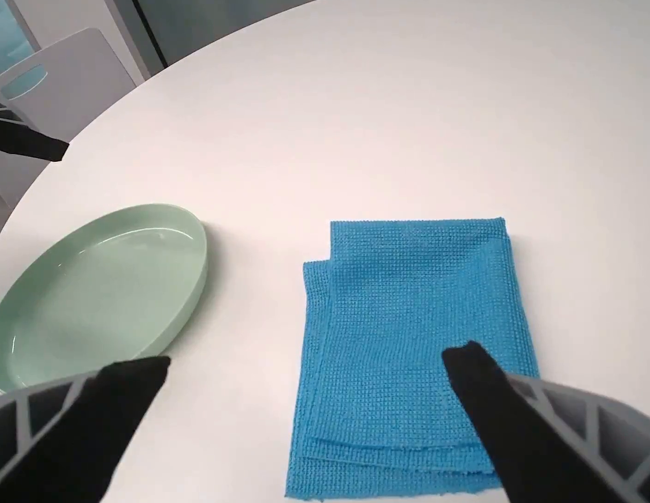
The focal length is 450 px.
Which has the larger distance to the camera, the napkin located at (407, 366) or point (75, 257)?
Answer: point (75, 257)
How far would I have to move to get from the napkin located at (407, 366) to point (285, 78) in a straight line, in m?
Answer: 0.437 metres
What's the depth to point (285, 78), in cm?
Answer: 55.1 centimetres
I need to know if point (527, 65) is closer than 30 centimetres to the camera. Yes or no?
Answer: no
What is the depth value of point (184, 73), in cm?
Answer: 67.7 centimetres
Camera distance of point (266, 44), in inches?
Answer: 26.4 inches
